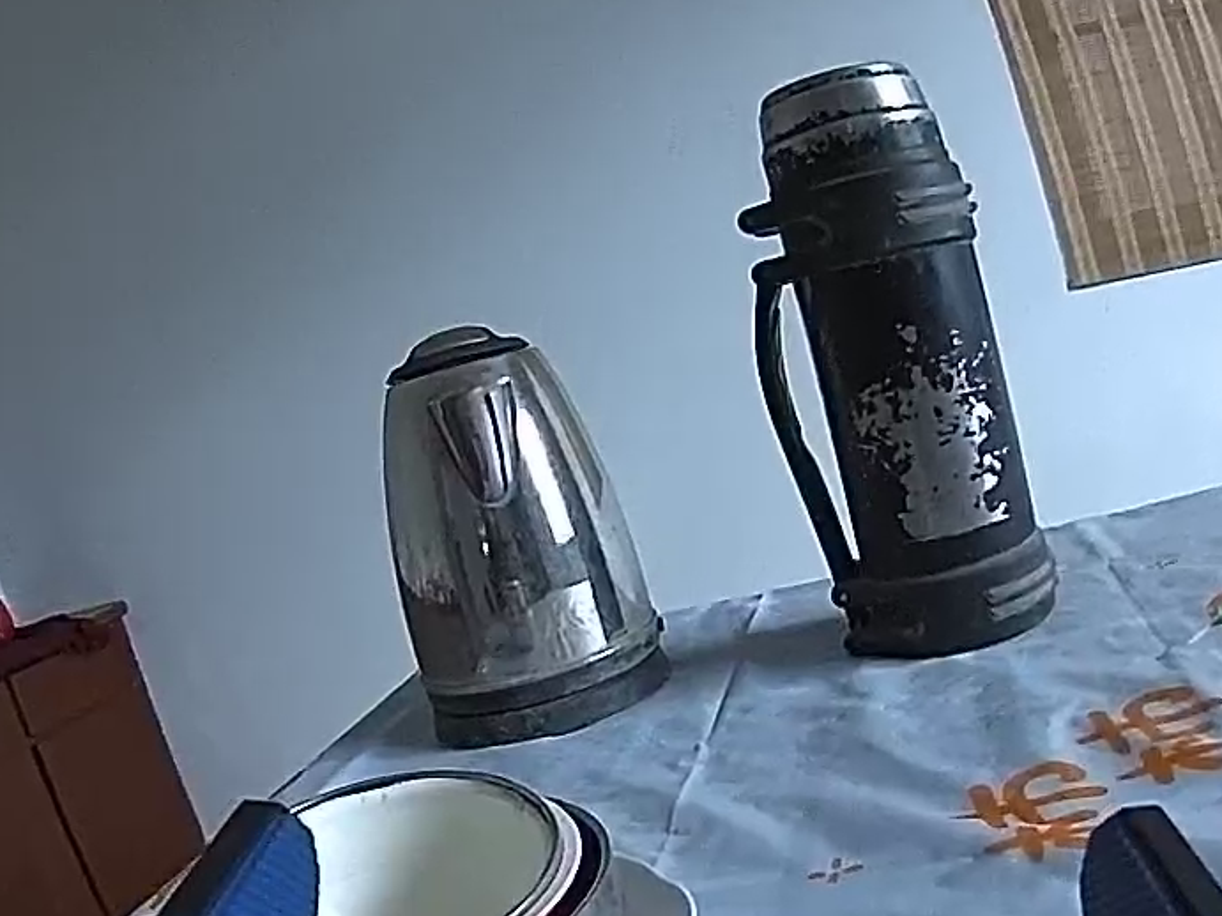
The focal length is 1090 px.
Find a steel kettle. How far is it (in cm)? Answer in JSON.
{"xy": [520, 572], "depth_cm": 65.1}
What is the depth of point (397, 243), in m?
1.996
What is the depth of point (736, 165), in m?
1.844
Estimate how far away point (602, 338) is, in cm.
195.2
